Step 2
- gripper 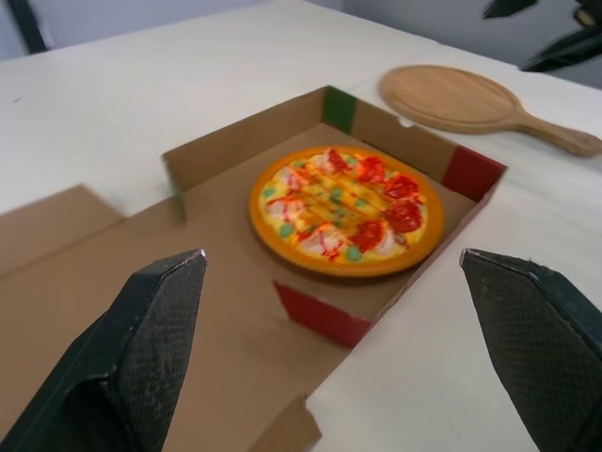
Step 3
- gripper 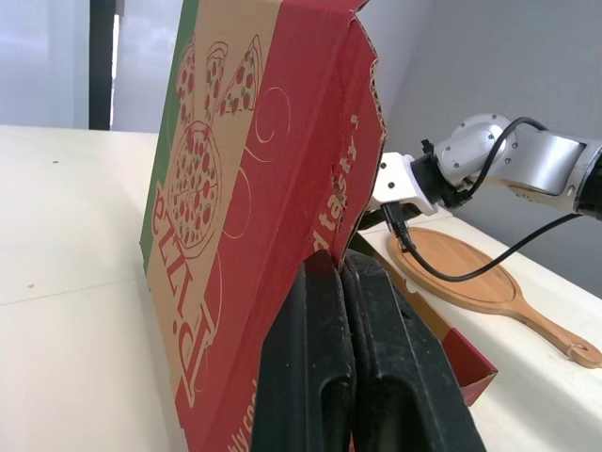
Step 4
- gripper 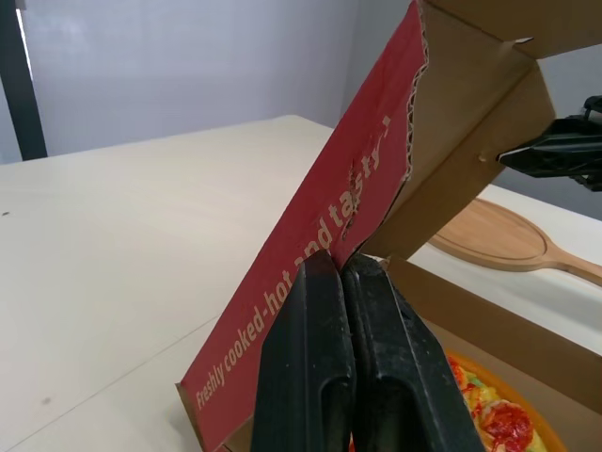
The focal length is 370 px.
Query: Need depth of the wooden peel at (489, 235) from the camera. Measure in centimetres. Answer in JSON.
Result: {"estimate_cm": 47.9}
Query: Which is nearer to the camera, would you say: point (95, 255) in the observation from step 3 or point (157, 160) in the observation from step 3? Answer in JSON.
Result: {"estimate": "point (157, 160) in the observation from step 3"}
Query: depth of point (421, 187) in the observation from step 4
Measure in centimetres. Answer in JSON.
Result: {"estimate_cm": 27.3}
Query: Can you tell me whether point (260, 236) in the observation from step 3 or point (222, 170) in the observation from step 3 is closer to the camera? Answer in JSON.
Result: {"estimate": "point (260, 236) in the observation from step 3"}
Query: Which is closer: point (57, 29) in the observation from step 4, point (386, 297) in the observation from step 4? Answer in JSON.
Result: {"estimate": "point (386, 297) in the observation from step 4"}
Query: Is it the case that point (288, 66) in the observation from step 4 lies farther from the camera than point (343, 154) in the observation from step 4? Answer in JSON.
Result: {"estimate": true}
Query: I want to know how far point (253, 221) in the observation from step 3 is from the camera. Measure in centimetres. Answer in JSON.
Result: {"estimate_cm": 14.2}
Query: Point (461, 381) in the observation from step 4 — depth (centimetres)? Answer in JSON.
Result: {"estimate_cm": 25.2}
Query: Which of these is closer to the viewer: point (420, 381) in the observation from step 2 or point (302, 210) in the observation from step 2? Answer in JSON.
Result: {"estimate": "point (420, 381) in the observation from step 2"}
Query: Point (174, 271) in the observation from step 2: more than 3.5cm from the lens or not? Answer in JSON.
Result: {"estimate": true}
